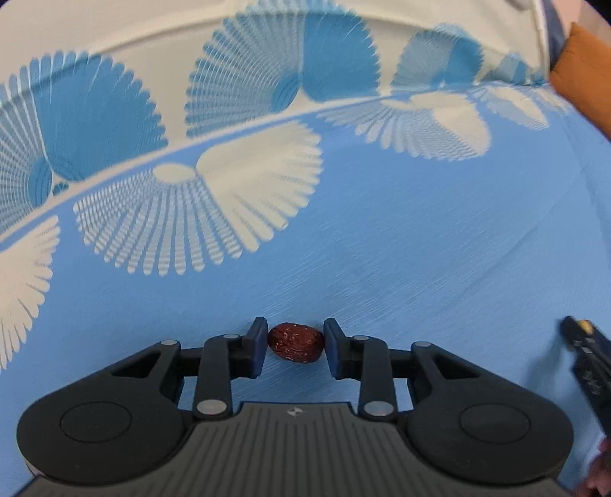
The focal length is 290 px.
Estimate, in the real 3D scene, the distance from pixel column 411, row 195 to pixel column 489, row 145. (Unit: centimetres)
Taking depth into account, pixel column 411, row 195 and pixel column 489, row 145 are 19.2 centimetres apart.

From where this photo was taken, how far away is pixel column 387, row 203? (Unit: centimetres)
The distance from the camera to pixel column 387, row 203 is 24.1 centimetres.

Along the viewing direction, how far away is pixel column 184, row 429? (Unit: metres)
Measured from the camera, pixel column 184, row 429 is 0.051 metres away.

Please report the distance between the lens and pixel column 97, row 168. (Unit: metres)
Pixel column 97, row 168 sits 0.243 metres from the camera.

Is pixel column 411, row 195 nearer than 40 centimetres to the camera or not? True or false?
true

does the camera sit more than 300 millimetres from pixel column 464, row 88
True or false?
true

